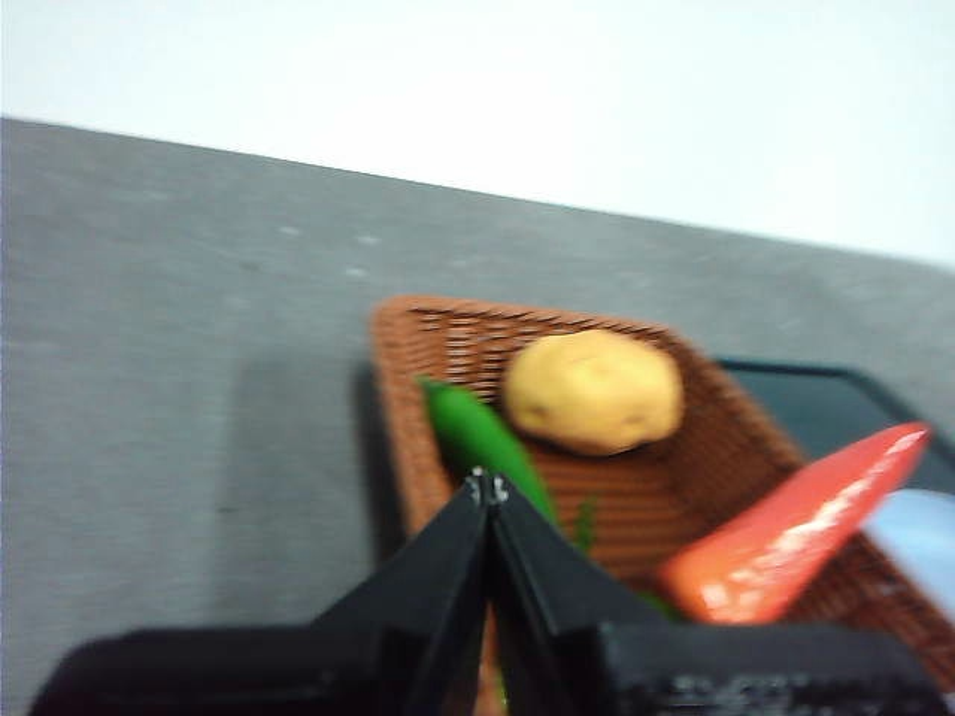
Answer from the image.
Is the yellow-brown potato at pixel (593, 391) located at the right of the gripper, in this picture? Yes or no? yes
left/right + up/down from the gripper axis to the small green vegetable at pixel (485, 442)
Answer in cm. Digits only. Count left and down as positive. 0.1, 7.1
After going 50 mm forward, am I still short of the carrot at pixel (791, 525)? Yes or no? yes
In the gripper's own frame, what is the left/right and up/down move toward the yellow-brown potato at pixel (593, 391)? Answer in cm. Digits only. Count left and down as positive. -5.1, 6.0
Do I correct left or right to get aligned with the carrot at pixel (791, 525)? right
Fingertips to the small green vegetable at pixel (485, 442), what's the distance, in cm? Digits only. 17.4
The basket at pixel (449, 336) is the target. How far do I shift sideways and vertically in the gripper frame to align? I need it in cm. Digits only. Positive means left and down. 2.1, 4.7
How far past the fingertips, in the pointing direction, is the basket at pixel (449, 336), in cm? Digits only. 23.9
